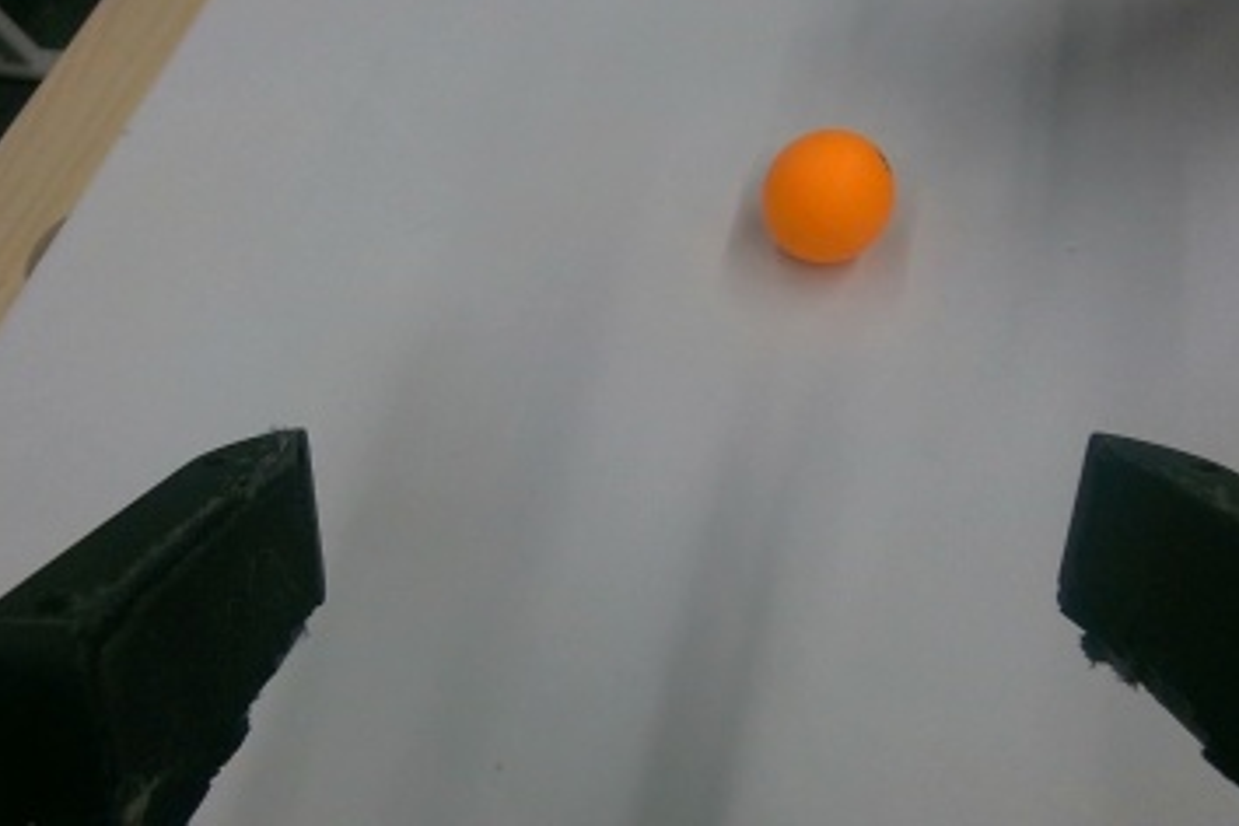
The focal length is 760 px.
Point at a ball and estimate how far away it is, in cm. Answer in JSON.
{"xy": [827, 197], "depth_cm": 22.3}
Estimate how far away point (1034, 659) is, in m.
0.198
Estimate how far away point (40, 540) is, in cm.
26.0
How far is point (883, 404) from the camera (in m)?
0.233
